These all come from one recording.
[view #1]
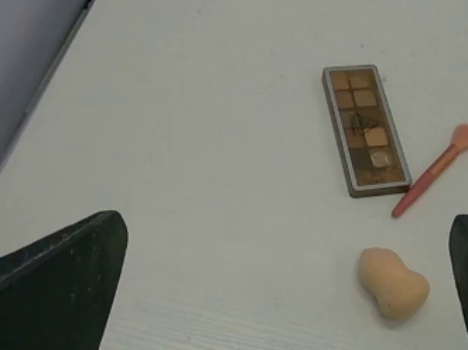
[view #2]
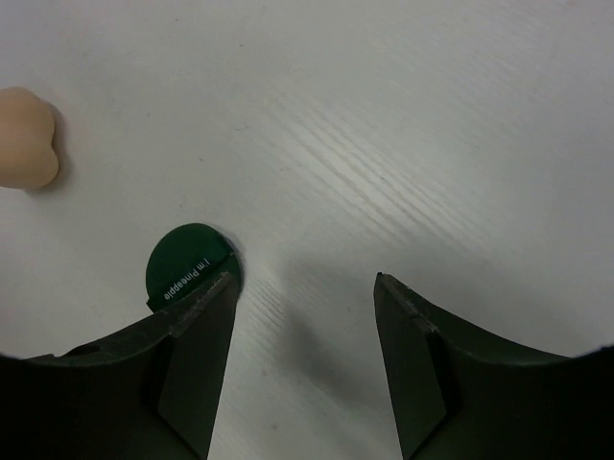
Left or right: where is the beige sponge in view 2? left
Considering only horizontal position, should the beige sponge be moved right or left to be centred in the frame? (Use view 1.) left
